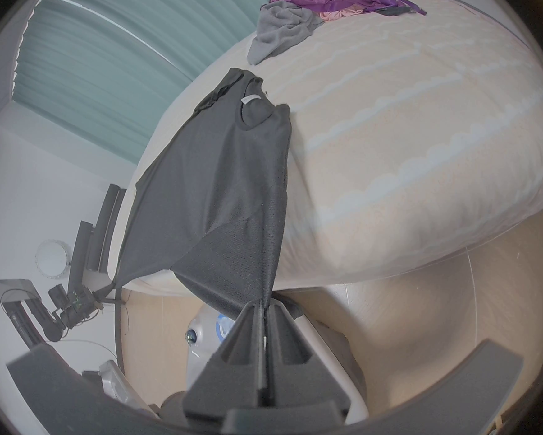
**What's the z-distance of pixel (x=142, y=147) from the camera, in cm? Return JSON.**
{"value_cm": 172.8}

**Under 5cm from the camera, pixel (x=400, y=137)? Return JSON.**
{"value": false}

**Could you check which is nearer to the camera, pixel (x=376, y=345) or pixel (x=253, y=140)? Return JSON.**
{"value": "pixel (x=253, y=140)"}

